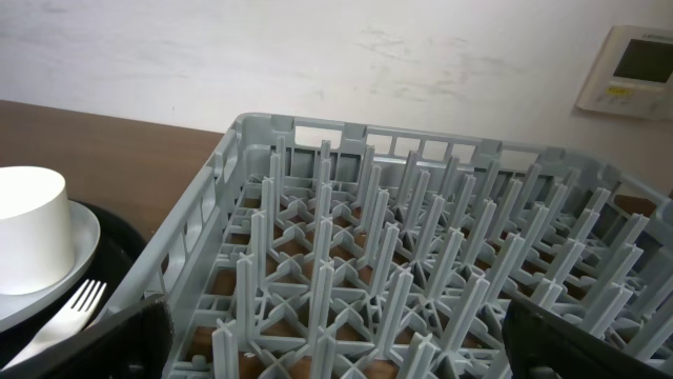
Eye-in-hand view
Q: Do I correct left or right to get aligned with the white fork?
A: Left.
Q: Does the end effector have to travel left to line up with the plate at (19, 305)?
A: Yes.
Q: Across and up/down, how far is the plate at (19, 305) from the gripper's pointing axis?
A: Left: 21.6 cm / down: 9.9 cm.
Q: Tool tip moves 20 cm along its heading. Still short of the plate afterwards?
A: No.
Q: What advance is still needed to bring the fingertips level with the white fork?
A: 11.2 cm.
